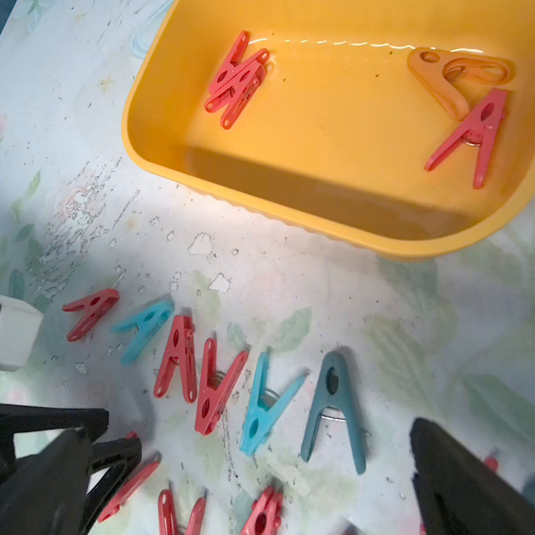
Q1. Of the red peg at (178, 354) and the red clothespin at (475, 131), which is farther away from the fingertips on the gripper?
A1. red clothespin

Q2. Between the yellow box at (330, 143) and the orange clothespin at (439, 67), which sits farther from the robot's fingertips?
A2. orange clothespin

